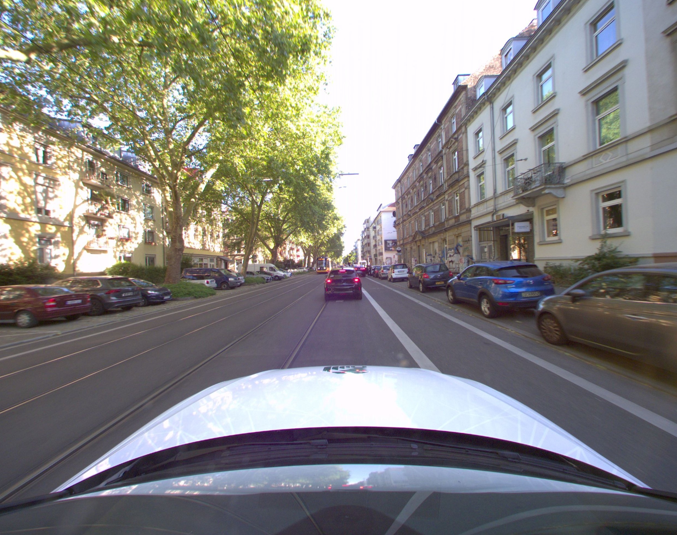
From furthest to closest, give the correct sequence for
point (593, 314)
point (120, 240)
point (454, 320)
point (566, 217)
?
point (120, 240), point (566, 217), point (454, 320), point (593, 314)

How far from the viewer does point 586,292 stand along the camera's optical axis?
4.54m

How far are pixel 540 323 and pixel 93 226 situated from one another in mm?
32342

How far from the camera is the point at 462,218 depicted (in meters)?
22.1

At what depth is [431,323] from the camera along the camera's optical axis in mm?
6918

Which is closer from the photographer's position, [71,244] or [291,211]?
[71,244]

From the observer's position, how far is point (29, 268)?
52.7 feet

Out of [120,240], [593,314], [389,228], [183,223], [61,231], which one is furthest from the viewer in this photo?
[389,228]

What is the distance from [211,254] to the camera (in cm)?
4451

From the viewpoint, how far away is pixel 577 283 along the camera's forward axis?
15.0 feet

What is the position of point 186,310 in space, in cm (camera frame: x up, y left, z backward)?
(-180, 655, -1153)

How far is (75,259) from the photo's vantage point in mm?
21836

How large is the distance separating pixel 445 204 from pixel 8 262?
33.6 metres

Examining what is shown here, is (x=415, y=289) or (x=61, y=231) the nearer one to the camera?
(x=415, y=289)

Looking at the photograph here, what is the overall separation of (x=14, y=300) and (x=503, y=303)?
15.4 m

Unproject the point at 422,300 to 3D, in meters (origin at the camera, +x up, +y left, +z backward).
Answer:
(-1.38, -3.58, -11.23)

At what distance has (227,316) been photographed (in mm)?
8813

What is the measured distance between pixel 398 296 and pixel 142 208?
31.1 meters

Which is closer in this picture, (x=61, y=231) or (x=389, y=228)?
(x=61, y=231)

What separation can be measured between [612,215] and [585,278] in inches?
454

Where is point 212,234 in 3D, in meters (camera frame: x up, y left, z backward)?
(5.61, 21.25, -45.27)

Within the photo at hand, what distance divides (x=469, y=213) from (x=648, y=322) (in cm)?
1926

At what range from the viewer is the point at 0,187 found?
17.4m
